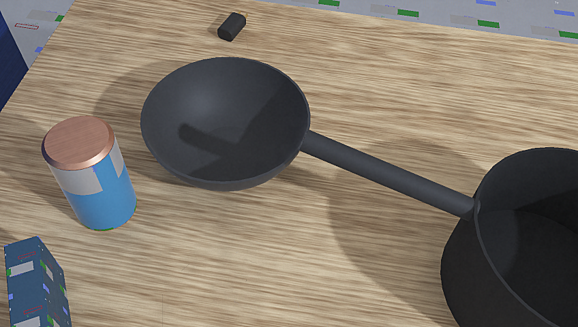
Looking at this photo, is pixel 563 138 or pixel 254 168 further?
pixel 563 138

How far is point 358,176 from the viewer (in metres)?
0.616

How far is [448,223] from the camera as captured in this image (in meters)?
0.584

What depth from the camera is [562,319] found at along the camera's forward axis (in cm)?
51.8

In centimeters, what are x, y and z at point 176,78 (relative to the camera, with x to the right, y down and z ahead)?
(-13.6, -10.2, 61.3)

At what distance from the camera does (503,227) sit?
579mm

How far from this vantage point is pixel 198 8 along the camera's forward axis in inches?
31.23

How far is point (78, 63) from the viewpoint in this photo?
0.708 m

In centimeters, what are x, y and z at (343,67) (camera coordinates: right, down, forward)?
(7.8, -13.9, 73.0)

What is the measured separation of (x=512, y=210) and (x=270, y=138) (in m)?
0.299

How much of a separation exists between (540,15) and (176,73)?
1767 millimetres

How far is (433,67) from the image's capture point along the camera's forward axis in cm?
73.9

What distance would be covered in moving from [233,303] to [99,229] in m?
0.167

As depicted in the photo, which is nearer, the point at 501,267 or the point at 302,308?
the point at 302,308

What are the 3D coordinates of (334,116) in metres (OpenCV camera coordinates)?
(0.060, -0.062, 0.672)

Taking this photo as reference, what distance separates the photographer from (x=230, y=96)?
65.1 centimetres

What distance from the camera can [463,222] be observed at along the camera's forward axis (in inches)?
19.33

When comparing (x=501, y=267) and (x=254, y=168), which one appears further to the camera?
(x=254, y=168)

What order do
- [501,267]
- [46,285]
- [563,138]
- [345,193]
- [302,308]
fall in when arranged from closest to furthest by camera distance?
[46,285]
[302,308]
[501,267]
[345,193]
[563,138]

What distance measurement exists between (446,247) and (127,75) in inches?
18.56

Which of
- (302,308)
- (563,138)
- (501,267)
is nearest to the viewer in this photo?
(302,308)

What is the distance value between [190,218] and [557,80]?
55.8 centimetres

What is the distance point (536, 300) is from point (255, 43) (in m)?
0.496
